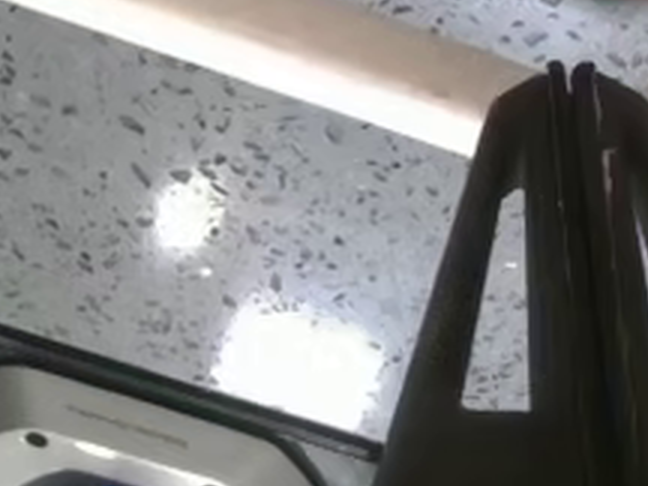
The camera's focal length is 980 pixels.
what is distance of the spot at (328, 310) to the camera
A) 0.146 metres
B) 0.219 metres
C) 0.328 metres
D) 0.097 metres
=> B) 0.219 metres
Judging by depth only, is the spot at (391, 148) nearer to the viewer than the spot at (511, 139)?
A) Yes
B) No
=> B) No
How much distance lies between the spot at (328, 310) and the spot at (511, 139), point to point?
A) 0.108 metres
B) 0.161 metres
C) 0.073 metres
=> A) 0.108 metres
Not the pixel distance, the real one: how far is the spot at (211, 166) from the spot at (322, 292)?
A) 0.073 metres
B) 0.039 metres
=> B) 0.039 metres
